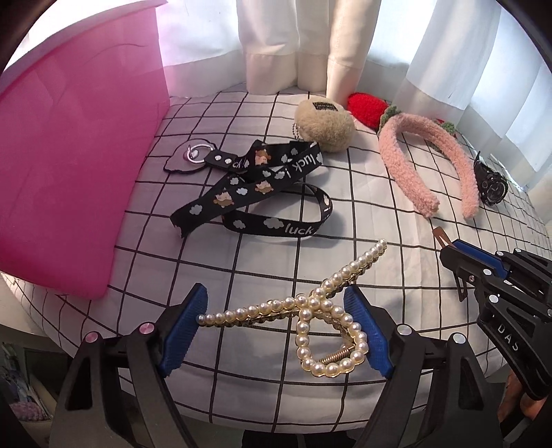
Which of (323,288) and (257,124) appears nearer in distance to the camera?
(323,288)

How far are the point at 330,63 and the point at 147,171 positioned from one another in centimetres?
27.0

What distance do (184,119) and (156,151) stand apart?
2.62 inches

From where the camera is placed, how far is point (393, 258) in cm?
16.3

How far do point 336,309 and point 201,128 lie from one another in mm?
251

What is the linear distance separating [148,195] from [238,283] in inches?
5.17

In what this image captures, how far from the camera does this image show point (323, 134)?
0.188m

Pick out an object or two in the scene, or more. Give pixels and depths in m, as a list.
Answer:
- checked cloth (362, 214): 0.181 m
- brown clip (441, 236): 0.138 m

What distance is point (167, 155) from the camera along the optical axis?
213 mm

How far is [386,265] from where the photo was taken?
0.160 meters

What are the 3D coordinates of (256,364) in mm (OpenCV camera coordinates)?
(-13, 94, 126)

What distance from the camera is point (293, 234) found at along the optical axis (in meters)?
0.164

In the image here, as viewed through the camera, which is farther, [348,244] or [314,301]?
[348,244]

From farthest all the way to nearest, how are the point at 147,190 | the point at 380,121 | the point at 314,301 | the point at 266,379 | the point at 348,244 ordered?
the point at 380,121, the point at 147,190, the point at 348,244, the point at 266,379, the point at 314,301

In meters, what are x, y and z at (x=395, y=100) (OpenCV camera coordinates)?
(0.186, -0.203, 0.247)

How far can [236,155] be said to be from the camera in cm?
20.2

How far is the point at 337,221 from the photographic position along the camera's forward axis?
17.8 centimetres

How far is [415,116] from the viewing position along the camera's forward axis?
8.39 inches
